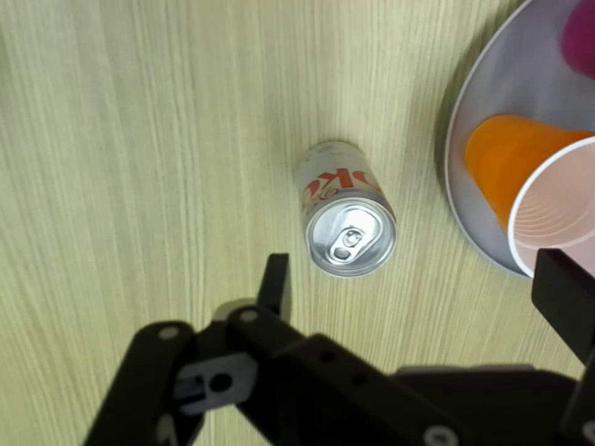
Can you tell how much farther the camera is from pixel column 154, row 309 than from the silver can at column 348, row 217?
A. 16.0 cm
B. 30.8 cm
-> A. 16.0 cm
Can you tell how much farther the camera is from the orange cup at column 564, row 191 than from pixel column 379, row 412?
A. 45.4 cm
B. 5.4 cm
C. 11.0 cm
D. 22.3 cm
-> D. 22.3 cm
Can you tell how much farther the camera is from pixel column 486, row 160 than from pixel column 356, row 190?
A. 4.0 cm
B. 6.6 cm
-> A. 4.0 cm
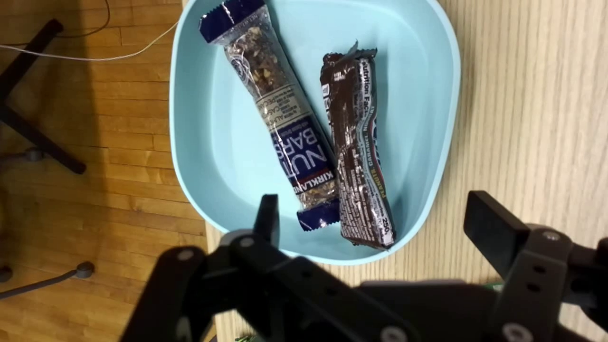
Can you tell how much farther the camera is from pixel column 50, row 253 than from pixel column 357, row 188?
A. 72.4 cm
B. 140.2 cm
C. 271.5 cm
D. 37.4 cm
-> B. 140.2 cm
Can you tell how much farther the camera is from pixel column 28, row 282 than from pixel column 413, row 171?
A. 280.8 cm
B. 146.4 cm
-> B. 146.4 cm
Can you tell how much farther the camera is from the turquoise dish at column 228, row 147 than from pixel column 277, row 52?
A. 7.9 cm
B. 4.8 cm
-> B. 4.8 cm
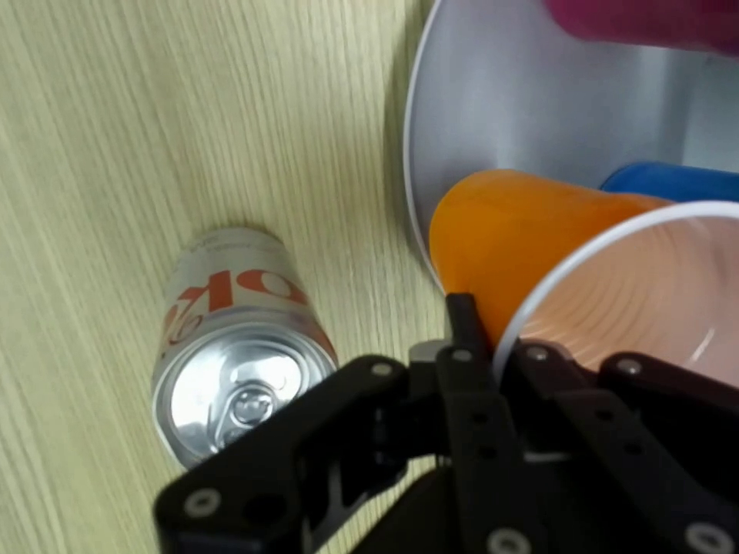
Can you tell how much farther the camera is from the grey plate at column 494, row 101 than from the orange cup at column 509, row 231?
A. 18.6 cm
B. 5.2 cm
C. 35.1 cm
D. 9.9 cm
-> D. 9.9 cm
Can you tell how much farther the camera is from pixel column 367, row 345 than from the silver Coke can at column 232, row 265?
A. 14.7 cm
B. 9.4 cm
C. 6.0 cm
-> B. 9.4 cm
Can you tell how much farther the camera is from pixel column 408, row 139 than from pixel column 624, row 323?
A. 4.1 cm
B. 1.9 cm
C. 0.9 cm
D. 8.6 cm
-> A. 4.1 cm
